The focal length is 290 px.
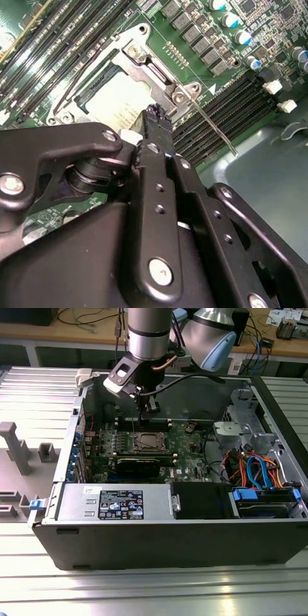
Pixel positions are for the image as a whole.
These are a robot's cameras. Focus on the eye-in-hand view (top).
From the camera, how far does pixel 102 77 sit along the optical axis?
20.0cm

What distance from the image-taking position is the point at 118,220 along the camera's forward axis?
0.082m

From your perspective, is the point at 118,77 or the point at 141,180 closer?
the point at 141,180

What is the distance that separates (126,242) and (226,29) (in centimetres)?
16.8

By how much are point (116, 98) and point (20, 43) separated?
0.239ft

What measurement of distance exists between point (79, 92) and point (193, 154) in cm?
10.3

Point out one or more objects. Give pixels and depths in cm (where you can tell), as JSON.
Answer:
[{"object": "chip", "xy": [109, 101], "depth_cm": 20.6}, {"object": "thin wire lever", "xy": [214, 123]}]

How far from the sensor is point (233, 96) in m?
0.217

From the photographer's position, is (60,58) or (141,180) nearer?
(141,180)

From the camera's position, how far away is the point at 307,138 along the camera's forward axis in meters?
0.207

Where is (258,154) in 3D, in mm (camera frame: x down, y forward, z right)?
(0, 232, 79)

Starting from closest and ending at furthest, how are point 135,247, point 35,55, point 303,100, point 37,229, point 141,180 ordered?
point 135,247 < point 141,180 < point 35,55 < point 303,100 < point 37,229

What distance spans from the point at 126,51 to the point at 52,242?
152 mm

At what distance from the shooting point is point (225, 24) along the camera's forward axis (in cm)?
18.7

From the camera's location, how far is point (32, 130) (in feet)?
0.293

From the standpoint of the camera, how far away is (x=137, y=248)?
0.067 meters

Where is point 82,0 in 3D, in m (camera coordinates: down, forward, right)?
(-0.095, 0.174, -0.044)

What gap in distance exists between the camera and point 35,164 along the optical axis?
0.256 feet
